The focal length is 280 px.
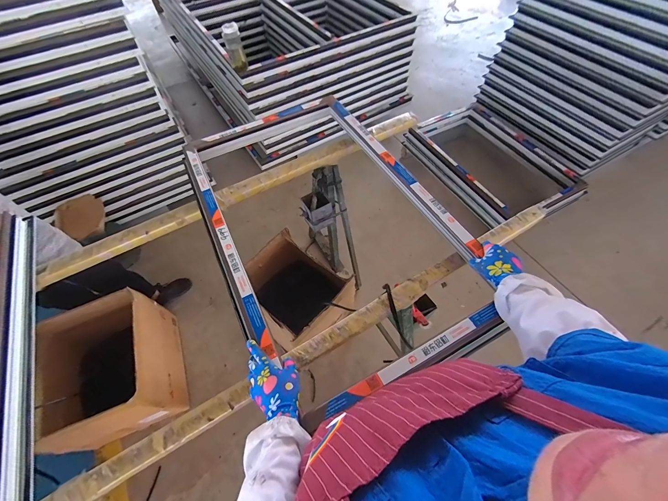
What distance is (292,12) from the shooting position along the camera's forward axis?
7.142 feet

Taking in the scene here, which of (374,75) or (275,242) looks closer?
(275,242)

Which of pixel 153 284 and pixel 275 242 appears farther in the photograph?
pixel 153 284

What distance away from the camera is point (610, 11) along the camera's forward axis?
1.54 meters

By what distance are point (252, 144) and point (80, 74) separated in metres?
1.03

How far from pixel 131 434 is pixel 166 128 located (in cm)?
157.1

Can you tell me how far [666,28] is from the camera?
1334mm

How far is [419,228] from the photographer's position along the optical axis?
178.7 centimetres

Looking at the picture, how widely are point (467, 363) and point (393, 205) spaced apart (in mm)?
1613

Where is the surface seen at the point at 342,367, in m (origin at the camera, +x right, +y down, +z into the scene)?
(0.042, 0.585, 1.409)

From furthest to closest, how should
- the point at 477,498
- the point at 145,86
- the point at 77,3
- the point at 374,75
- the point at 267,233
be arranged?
the point at 374,75 > the point at 267,233 > the point at 145,86 > the point at 77,3 > the point at 477,498

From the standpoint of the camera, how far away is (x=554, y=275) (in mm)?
1848

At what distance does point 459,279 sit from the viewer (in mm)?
1672

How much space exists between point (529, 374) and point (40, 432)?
1.63 m

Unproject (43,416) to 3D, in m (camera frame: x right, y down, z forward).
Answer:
(-1.126, 0.645, 1.093)

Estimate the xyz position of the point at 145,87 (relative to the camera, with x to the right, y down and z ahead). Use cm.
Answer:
(-97.1, -84.1, 145.5)

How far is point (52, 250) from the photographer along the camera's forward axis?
1100 mm

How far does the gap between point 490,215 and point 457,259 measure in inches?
47.36

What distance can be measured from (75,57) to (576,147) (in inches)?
119.48

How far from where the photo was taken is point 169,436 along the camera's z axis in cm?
57.2

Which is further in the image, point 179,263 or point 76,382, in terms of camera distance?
point 179,263

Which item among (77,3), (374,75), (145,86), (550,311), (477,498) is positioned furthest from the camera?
(374,75)

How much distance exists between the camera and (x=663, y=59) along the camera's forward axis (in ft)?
4.83
